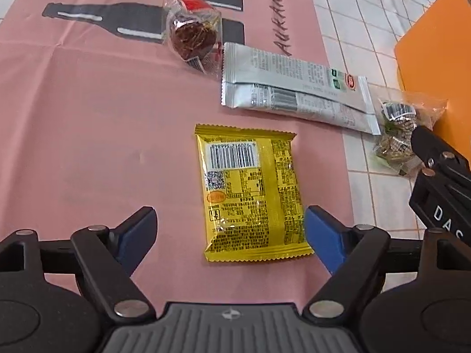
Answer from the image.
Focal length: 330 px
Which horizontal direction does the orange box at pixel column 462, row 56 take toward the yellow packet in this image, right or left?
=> left
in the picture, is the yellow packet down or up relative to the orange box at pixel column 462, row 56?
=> down
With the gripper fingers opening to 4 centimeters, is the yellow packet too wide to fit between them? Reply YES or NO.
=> YES
